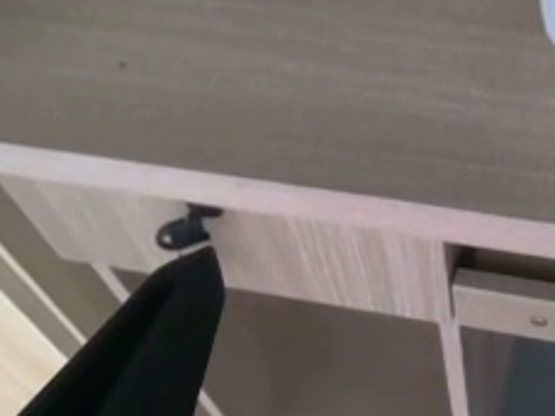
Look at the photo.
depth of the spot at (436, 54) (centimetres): 46.8
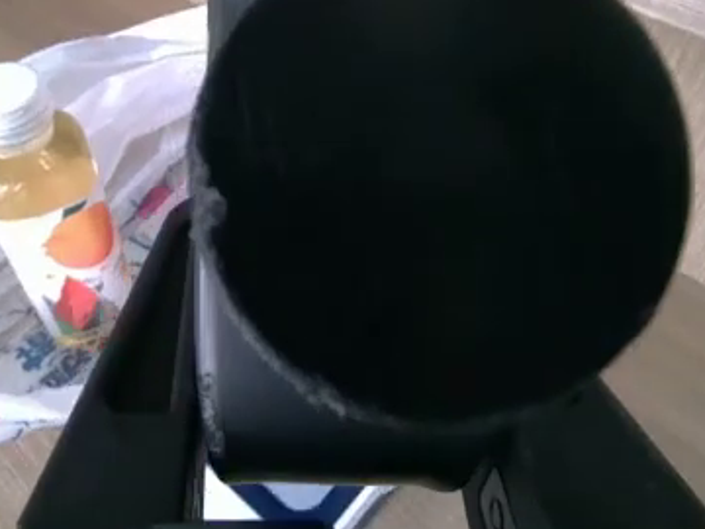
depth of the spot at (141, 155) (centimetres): 48.3
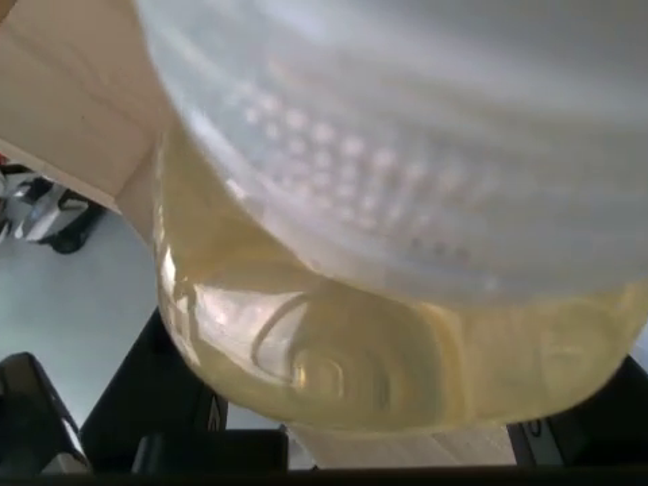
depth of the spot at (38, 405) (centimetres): 49.8
